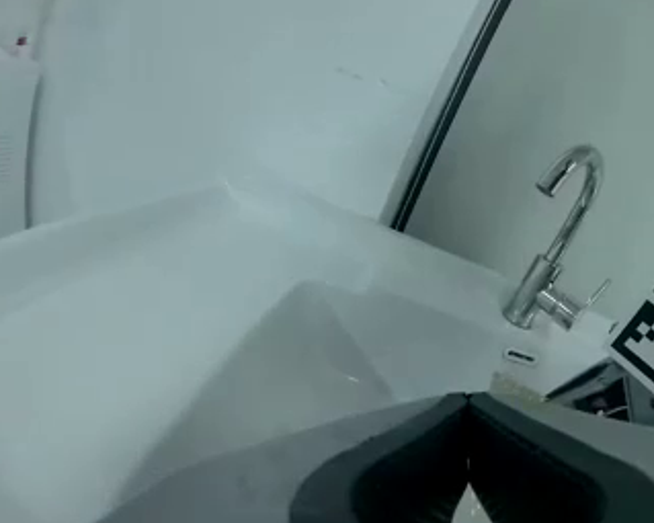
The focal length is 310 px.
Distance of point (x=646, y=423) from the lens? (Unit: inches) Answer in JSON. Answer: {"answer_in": 5.7}
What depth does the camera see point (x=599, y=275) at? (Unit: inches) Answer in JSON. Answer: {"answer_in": 18.9}
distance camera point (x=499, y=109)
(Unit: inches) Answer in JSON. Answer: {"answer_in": 18.8}
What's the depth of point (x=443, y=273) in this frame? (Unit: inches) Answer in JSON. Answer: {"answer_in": 17.2}
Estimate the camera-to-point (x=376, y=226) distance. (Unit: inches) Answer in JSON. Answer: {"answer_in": 18.2}
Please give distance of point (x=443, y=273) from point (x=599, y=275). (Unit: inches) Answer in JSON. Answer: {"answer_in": 15.5}
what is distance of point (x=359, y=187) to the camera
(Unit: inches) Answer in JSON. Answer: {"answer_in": 18.4}
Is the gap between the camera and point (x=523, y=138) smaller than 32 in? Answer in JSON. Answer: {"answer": true}
